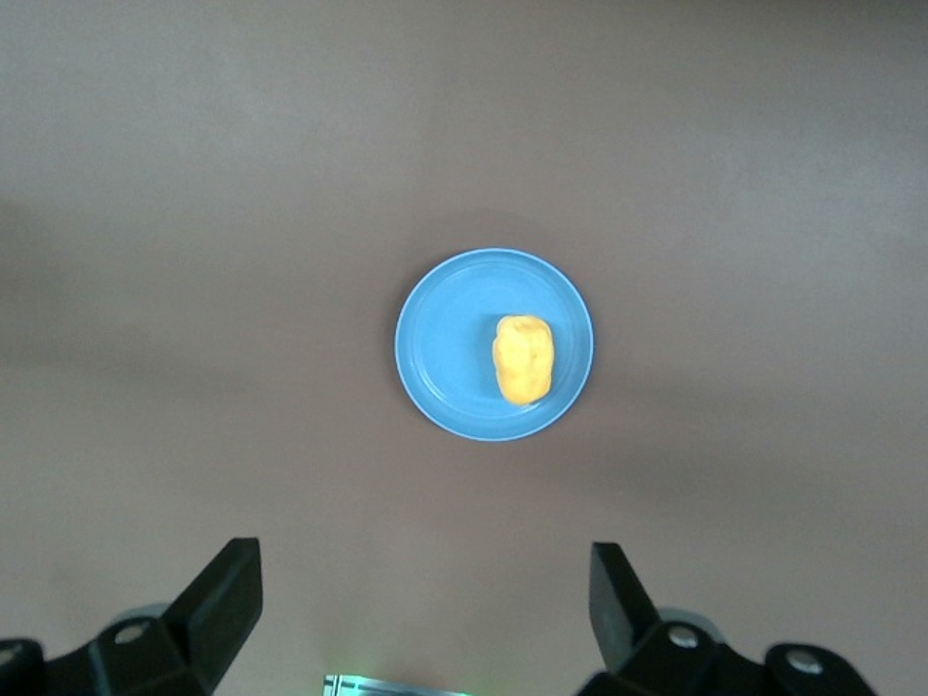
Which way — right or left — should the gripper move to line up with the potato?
Right
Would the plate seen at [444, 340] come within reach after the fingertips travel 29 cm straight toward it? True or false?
False
